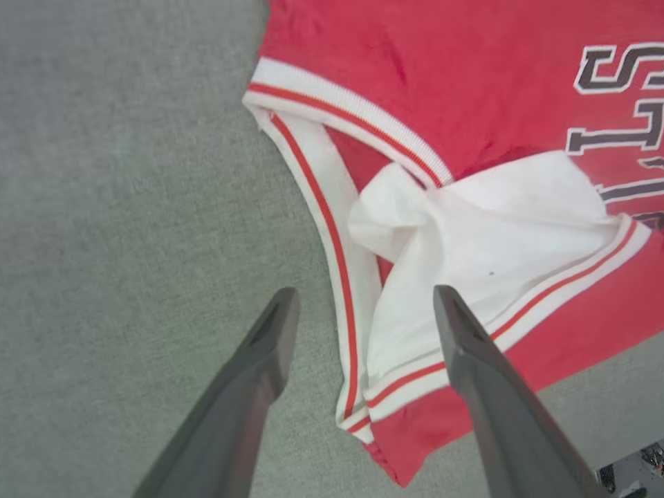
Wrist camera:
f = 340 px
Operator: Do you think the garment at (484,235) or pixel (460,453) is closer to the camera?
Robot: The garment at (484,235)
